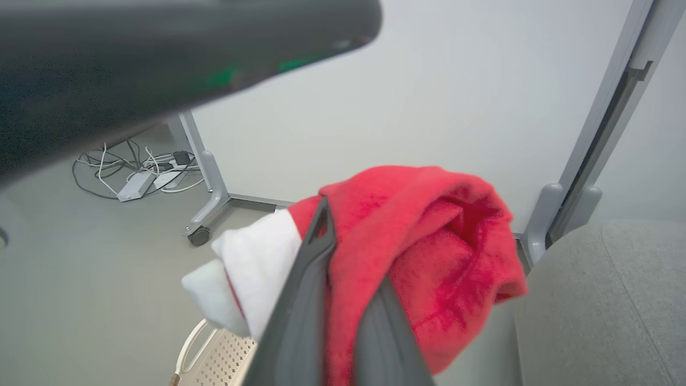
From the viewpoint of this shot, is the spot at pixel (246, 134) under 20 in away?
Nope
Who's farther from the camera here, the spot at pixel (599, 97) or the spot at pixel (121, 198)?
The spot at pixel (121, 198)
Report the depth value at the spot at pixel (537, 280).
16.0 in
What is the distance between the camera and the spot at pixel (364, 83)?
22.6 in
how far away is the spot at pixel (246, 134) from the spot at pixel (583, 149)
32.1 in
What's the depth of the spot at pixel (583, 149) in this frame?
20.5 in
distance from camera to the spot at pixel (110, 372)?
20.9 in
